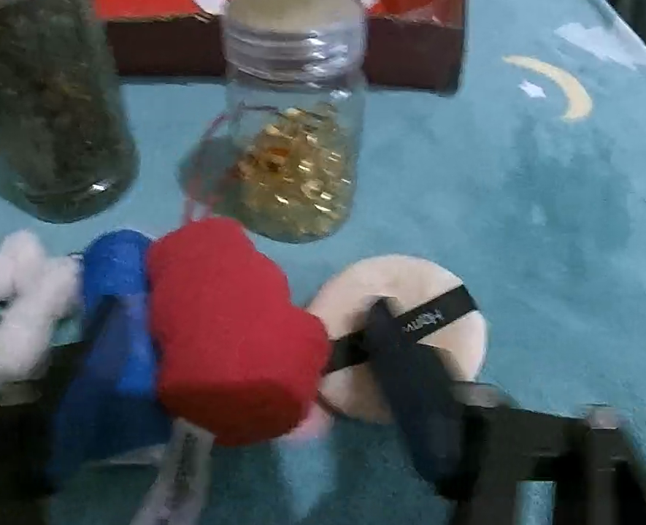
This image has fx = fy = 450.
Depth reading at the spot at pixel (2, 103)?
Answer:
Approx. 4.3 in
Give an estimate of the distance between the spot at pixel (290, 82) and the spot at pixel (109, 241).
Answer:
Approx. 3.0 in
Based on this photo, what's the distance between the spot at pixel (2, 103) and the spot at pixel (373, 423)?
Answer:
Approx. 5.9 in
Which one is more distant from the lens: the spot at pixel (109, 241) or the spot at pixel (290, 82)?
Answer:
The spot at pixel (109, 241)
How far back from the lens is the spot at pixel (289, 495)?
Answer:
Approx. 4.3 in
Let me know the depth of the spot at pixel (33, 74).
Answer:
Approx. 4.2 in
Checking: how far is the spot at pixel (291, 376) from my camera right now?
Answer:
Approx. 4.0 in
